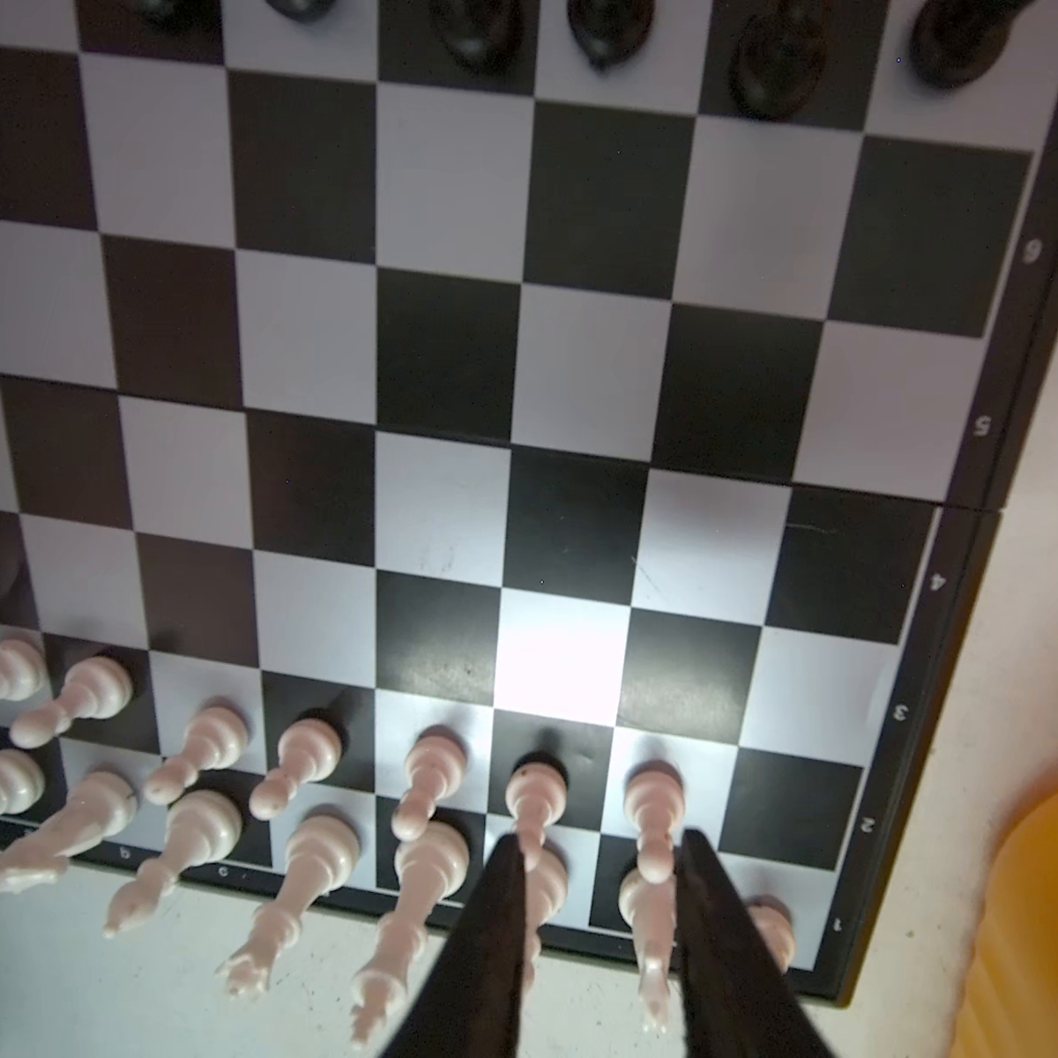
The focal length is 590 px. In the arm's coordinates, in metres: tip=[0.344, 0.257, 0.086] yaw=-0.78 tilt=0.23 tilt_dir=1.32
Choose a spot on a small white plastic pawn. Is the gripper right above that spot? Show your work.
Small white plastic pawn: pixel (3, 677)
Spot straight below the gripper: (614, 679)
Offset right in the image ~ -0.161 m
Offset up in the image ~ -0.003 m
Image right, in the arm's axes = (cos(yaw), sin(yaw)) = (cos(-0.78), sin(-0.78)) = (0.711, -0.703)
Image up, in the arm's axes = (-sin(yaw), cos(yaw)) = (0.703, 0.711)
Move = offset right * image right + offset up * image up = -0.161 * (0.711, -0.703) + (-0.003) * (0.703, 0.711) = (-0.117, 0.111) m
New position = tip + move = (0.344, 0.257) + (-0.117, 0.111) = (0.227, 0.368) m
Length of the move = sqrt((-0.117)**2 + 0.111**2) = 0.161 m
Lined up (within 0.02 m)? 0.161 >= 0.02, so no
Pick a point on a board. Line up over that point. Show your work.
Board: pixel (404, 394)
Spot straight below the gripper: (614, 679)
Offset right in the image ~ -0.048 m
Offset up in the image ~ 0.065 m
Image right, in the arm's axes = (cos(yaw), sin(yaw)) = (cos(-0.78), sin(-0.78)) = (0.711, -0.703)
Image up, in the arm's axes = (-sin(yaw), cos(yaw)) = (0.703, 0.711)
Move = offset right * image right + offset up * image up = -0.048 * (0.711, -0.703) + 0.065 * (0.703, 0.711) = (0.012, 0.080) m
New position = tip + move = (0.344, 0.257) + (0.012, 0.080) = (0.356, 0.337) m
Length of the move = sqrt(0.012**2 + 0.080**2) = 0.081 m
Lined up before moving (within 0.02 m)? 0.081 >= 0.02, so no
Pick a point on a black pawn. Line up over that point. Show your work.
Black pawn: pixel (779, 56)
Spot straight below the gripper: (614, 679)
Offset right in the image ~ 0.030 m
Offset up in the image ~ 0.122 m
Image right, in the arm's axes = (cos(yaw), sin(yaw)) = (cos(-0.78), sin(-0.78)) = (0.711, -0.703)
Image up, in the arm's axes = (-sin(yaw), cos(yaw)) = (0.703, 0.711)
Move = offset right * image right + offset up * image up = 0.030 * (0.711, -0.703) + 0.122 * (0.703, 0.711) = (0.107, 0.066) m
New position = tip + move = (0.344, 0.257) + (0.107, 0.066) = (0.451, 0.323) m
Length of the move = sqrt(0.107**2 + 0.066**2) = 0.126 m
Lined up before moving (within 0.02 m)? 0.126 >= 0.02, so no
